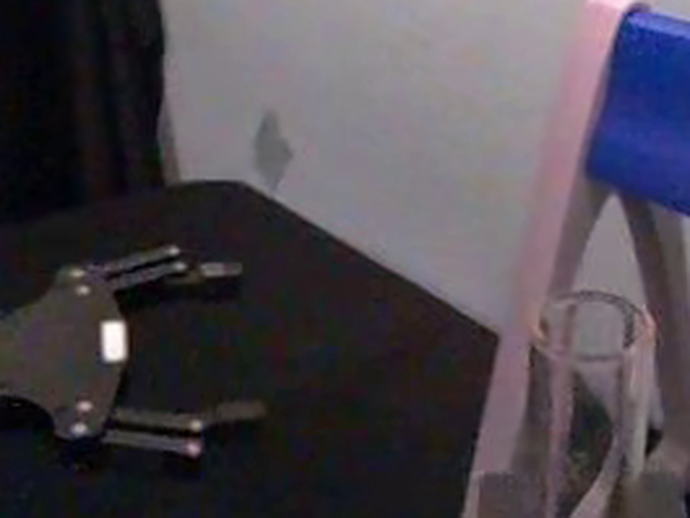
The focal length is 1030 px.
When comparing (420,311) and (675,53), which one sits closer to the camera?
(675,53)

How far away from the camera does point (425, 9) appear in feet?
2.176

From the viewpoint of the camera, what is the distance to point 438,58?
666 mm

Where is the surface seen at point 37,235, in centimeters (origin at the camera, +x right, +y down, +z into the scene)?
(-24.2, -2.1, 88.1)

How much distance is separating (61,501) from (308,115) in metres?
0.374

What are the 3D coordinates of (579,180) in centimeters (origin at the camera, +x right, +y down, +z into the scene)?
(9.3, -3.1, 39.9)

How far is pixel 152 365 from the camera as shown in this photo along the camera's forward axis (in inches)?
26.81

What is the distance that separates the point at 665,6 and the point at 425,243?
29.4 centimetres

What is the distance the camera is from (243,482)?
0.564m

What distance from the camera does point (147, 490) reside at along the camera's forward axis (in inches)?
22.21

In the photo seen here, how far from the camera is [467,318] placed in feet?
2.323

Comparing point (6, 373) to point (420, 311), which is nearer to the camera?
point (6, 373)

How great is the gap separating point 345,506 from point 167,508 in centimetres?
8.8

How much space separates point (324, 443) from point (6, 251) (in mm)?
383

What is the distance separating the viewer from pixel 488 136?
0.648 meters

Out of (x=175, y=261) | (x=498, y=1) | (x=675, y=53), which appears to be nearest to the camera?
(x=675, y=53)

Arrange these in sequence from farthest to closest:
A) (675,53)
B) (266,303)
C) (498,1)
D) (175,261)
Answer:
(266,303) > (498,1) > (175,261) > (675,53)

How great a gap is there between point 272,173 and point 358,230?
13.1cm

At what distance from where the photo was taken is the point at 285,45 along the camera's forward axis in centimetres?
82.8

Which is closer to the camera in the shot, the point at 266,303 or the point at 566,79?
the point at 566,79

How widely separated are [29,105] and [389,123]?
44.2 cm

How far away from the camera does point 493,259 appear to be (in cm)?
68.0

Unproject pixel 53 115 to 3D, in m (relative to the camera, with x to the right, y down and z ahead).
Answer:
(-0.276, -0.140, 1.044)
